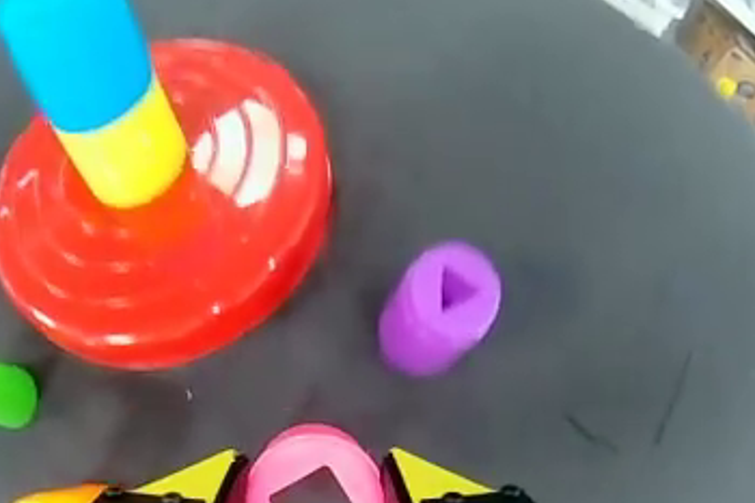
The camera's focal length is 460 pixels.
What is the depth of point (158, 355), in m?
0.170
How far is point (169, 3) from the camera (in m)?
0.257
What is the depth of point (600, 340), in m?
0.188
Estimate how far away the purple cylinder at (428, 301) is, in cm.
14.4
